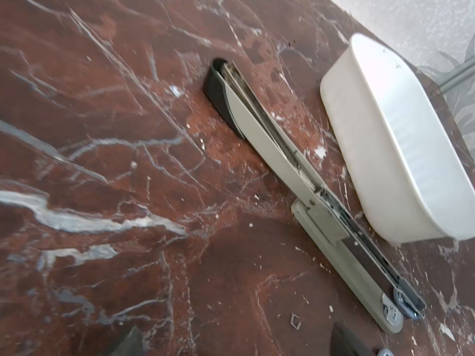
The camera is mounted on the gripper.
Name the horizontal direction in the image that the white tray at pixel (417, 197) should be moved to align with the gripper.
left
Image-space vertical direction needed to move the white tray at pixel (417, 197) onto the long stapler: up or down?
down
Determine whether the gripper lies to the right or left of the long stapler in image coordinates.
left
